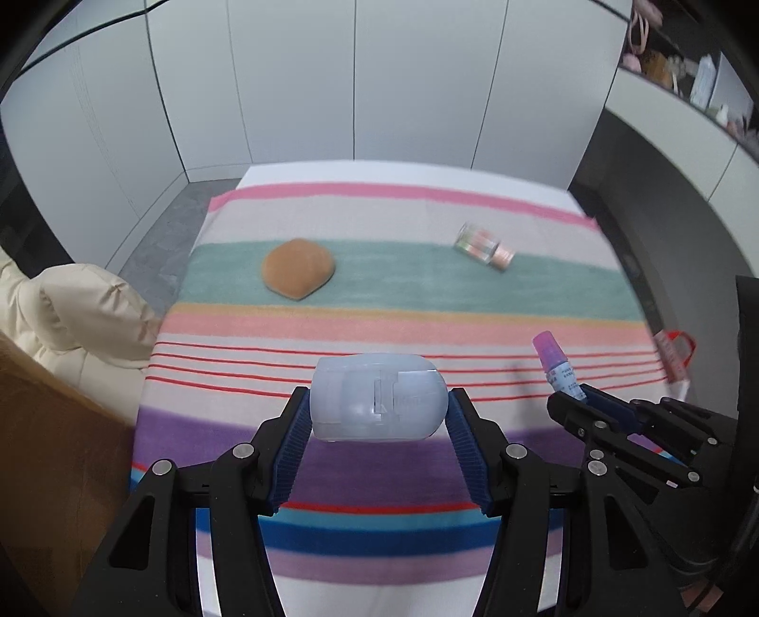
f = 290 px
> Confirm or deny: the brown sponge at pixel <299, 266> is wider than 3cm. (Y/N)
Y
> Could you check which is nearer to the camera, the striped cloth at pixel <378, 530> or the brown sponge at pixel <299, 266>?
the striped cloth
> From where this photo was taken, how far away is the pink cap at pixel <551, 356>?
approx. 16.9cm
